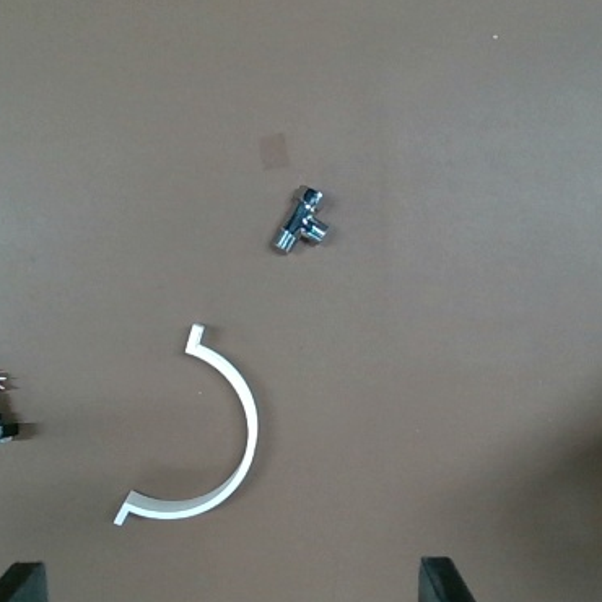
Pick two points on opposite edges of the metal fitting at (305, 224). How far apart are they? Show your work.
True size ≈ 3.5 cm
Opposite edges: (289, 216), (325, 234)
Size in the image = √((325 − 289)² + (234 − 216)²) = 40 px
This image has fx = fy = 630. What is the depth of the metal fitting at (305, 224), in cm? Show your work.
Distance from the camera = focal length × true size / size in the image = 630 × 3.5 / 40 = 55.1 cm
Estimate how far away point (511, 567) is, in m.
0.582
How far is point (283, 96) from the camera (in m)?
0.549
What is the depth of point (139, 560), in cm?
58.7
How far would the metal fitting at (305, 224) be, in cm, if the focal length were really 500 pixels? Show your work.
Distance from the camera = focal length × true size / size in the image = 500 × 3.5 / 40 = 43.8 cm
